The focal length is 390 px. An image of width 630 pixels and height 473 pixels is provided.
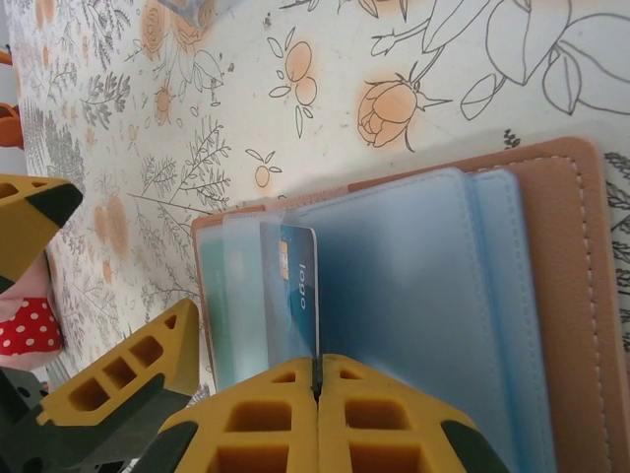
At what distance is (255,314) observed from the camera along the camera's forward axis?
137 mm

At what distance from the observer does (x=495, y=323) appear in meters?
0.08

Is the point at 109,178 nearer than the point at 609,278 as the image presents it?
No

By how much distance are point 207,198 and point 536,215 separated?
138 mm

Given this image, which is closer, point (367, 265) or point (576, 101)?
point (576, 101)

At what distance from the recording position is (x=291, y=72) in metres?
0.13

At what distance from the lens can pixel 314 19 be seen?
4.57 inches

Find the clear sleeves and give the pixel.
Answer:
(241, 296)

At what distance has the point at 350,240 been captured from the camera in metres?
0.10

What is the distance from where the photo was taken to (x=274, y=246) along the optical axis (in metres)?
0.12

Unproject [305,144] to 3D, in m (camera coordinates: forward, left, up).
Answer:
(0.126, 0.003, 0.030)

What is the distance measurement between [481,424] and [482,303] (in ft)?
0.09

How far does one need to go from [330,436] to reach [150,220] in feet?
0.67

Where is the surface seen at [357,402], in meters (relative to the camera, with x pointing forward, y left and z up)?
(0.071, -0.008, -0.031)

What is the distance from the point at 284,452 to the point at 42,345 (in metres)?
0.54

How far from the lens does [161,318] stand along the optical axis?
158 mm

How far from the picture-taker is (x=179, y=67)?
0.590 feet

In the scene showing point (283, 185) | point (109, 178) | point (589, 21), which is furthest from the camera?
point (109, 178)
